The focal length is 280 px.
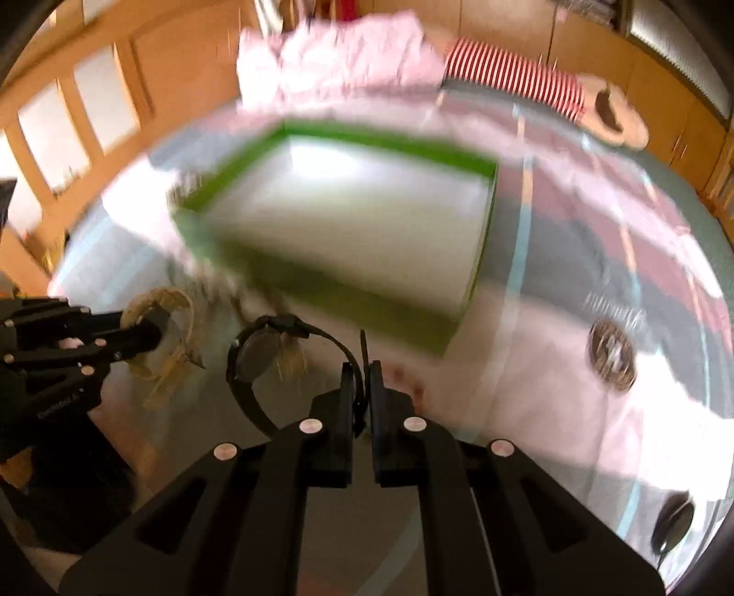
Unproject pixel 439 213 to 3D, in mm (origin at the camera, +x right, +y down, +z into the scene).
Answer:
(85, -95, 296)

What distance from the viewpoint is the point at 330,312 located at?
0.722 feet

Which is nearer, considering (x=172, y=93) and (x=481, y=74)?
(x=172, y=93)

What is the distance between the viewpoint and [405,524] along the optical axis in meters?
0.142

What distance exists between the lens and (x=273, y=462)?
6.2 centimetres

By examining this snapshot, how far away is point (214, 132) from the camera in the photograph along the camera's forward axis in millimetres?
484

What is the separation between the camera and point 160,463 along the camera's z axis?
0.516 ft

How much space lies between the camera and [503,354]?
20.6 cm

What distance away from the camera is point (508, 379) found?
0.195m

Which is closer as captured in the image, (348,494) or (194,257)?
(348,494)

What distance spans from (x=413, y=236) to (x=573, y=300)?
7.18 inches

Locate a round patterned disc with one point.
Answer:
(613, 355)

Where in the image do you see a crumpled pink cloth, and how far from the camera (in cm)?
(340, 60), 49.6 cm

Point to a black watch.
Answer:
[262,358]

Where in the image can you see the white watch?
(170,339)

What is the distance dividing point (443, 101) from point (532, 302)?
0.558 metres

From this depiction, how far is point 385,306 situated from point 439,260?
0.108m

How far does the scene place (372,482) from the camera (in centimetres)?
16.0

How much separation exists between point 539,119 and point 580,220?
0.445 metres

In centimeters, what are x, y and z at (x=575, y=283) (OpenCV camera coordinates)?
(22.8, -1.6, 24.0)

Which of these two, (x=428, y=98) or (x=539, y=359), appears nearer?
(x=539, y=359)
